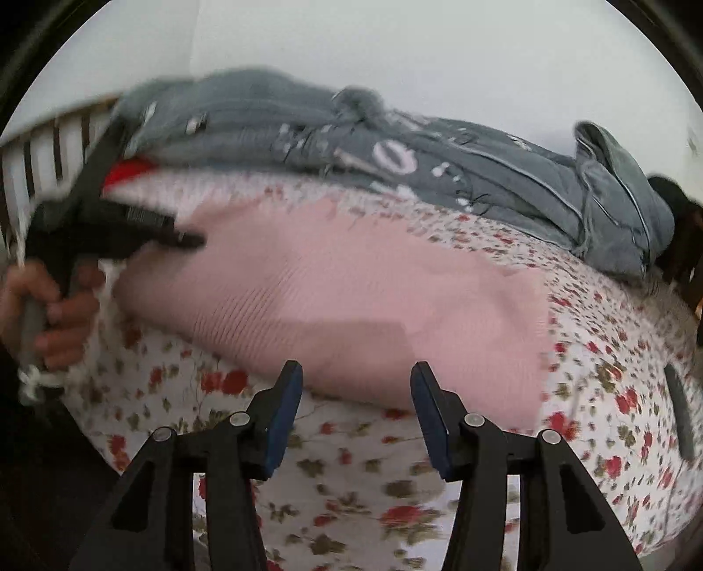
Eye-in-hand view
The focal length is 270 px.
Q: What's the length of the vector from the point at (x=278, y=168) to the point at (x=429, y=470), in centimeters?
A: 67.0cm
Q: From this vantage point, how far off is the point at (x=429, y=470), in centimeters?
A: 12.9cm
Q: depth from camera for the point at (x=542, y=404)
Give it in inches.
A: 6.0in
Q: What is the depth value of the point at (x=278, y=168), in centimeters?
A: 59.6cm
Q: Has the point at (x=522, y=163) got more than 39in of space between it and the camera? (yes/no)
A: no
